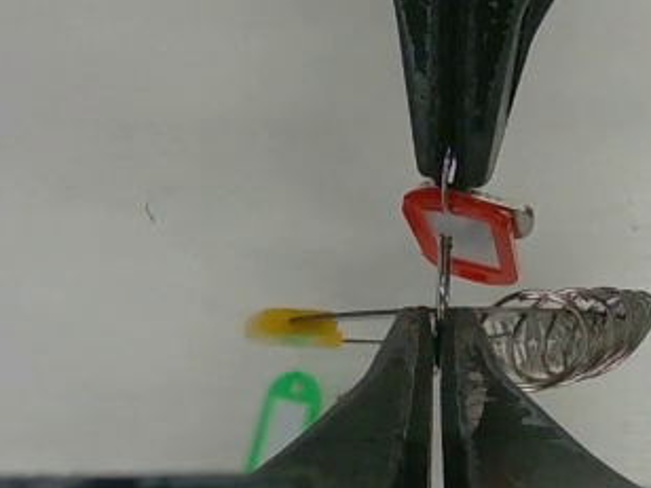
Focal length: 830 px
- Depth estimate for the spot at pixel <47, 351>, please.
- About 36.1 centimeters
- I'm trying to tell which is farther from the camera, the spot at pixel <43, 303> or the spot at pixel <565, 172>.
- The spot at pixel <43, 303>
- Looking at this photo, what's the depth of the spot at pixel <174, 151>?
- About 36.5 centimeters
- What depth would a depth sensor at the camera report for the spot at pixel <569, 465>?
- About 7.8 centimeters
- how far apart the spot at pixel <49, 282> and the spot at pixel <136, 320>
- About 4.5 centimeters
